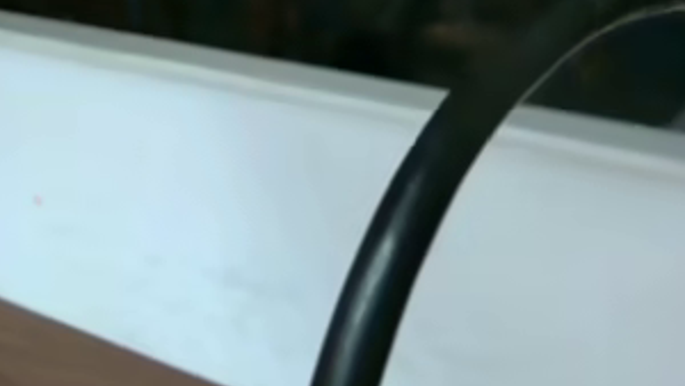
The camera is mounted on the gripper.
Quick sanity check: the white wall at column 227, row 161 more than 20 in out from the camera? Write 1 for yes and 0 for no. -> 1
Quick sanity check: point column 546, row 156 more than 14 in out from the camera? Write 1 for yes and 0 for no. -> 1
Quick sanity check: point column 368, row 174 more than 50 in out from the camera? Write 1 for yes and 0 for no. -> 0
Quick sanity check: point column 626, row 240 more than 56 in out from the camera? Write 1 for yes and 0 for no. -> 0
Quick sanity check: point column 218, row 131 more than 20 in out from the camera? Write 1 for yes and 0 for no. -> 1
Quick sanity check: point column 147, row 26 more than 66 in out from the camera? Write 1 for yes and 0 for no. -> 0
